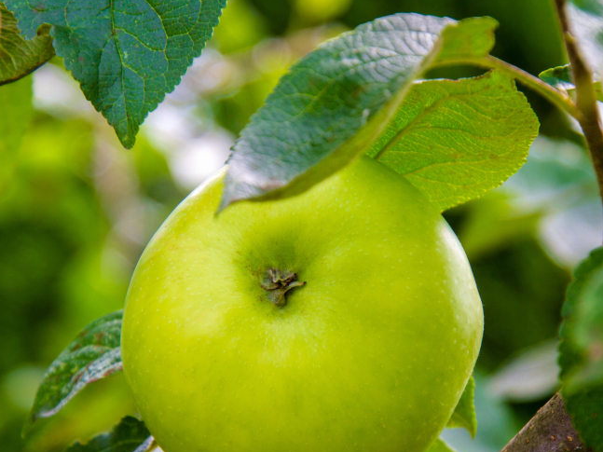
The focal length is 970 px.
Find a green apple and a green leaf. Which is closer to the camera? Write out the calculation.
Green apple: pixel (302, 338), depth ≈ 20.7 cm
Green leaf: pixel (344, 99), depth ≈ 18.1 cm
Compare the depths: 18.1 < 20.7
Closer to the camera: green leaf
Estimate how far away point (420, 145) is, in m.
0.233
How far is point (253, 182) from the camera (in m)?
0.170
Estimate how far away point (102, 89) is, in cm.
20.5
